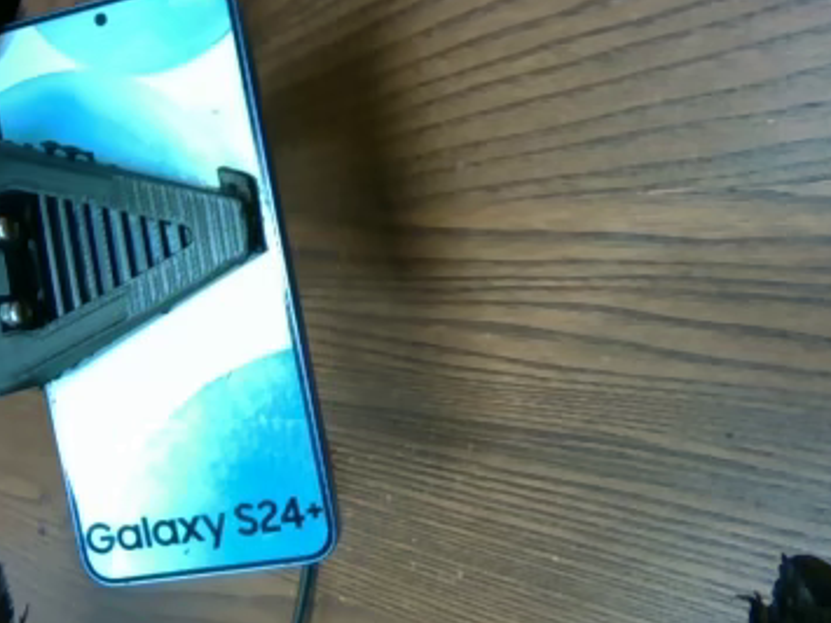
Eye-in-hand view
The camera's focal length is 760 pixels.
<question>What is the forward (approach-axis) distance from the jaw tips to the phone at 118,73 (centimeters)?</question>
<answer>I'd say 13.5 cm.</answer>
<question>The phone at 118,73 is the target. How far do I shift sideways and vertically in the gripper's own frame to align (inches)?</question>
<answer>Move the gripper 3.0 in left and 1.8 in up.</answer>
